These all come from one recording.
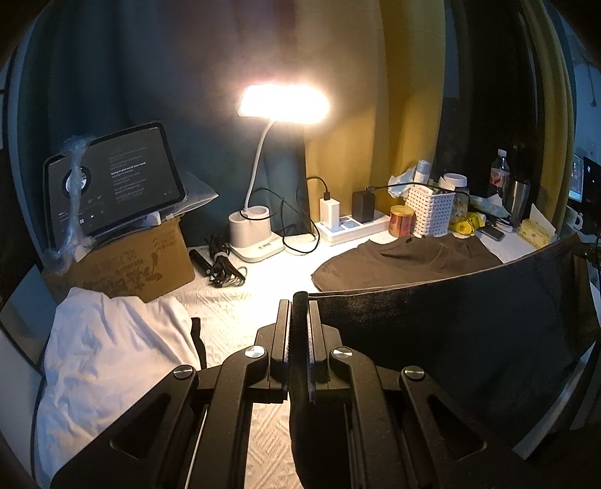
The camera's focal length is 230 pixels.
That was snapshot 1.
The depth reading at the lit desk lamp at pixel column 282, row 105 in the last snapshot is 0.261 m.
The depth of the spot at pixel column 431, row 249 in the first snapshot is 0.401 m.
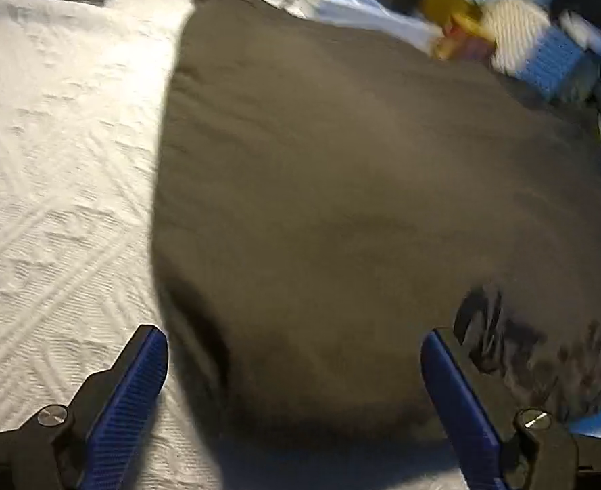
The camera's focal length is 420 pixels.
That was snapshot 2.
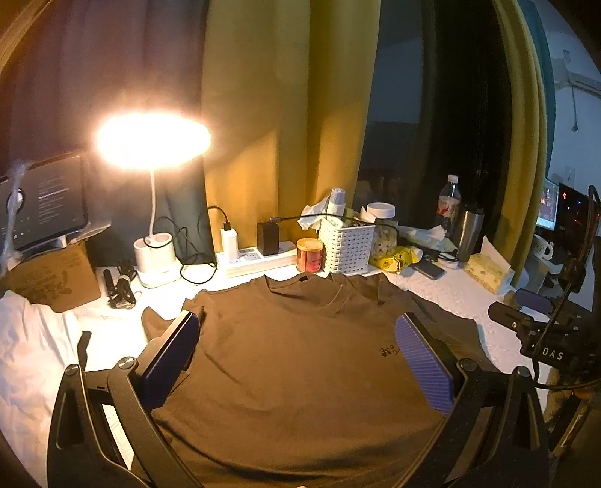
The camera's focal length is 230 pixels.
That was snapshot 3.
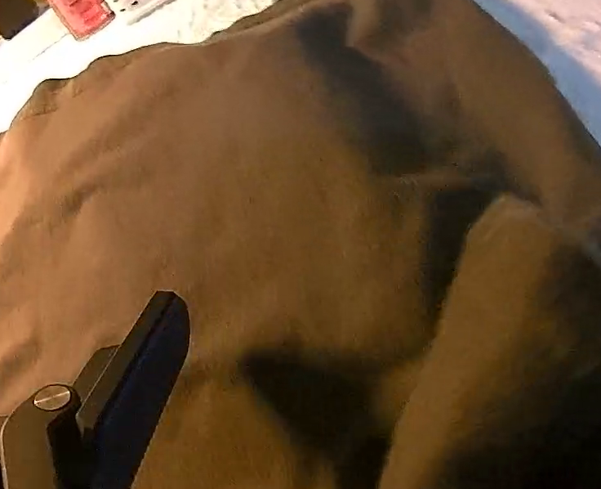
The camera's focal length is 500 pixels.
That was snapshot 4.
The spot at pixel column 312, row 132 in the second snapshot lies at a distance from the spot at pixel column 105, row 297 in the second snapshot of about 0.138 m.
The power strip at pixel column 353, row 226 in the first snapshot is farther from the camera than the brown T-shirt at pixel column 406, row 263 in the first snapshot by 0.092 m.
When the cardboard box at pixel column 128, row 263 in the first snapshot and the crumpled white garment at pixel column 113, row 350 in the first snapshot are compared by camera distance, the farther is the cardboard box.
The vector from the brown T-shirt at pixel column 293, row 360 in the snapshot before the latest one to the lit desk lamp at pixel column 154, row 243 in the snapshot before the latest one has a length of 0.357 m.
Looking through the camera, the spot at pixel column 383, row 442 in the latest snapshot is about 0.108 m away.
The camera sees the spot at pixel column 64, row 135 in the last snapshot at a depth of 0.232 m.
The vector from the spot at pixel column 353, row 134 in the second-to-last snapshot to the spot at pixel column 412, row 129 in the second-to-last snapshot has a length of 0.595 m.
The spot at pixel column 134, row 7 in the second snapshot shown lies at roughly 0.245 m from the camera.
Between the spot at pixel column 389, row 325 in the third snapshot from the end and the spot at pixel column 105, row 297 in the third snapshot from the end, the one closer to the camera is the spot at pixel column 105, row 297 in the third snapshot from the end.
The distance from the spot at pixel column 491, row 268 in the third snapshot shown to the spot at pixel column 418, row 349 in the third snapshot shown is 0.538 m.
